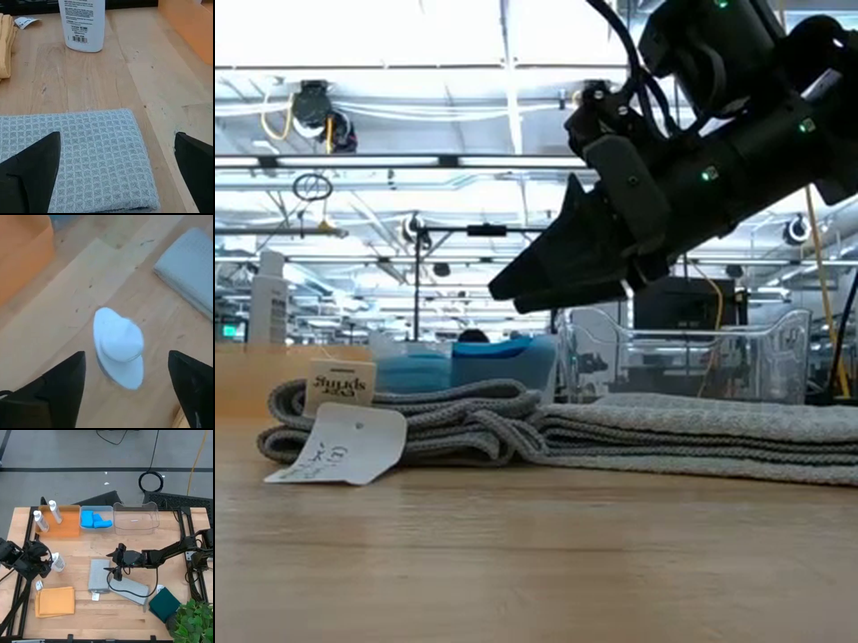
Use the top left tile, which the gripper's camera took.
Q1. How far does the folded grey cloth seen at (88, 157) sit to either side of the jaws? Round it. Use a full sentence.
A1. The lateral move that lines the hand up with the folded grey cloth seen at (88, 157) is 2 cm left.

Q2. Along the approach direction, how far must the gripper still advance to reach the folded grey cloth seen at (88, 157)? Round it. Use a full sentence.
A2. Counting only the direction the gripper points, the folded grey cloth seen at (88, 157) is ahead of the jaw tips by 5 cm.

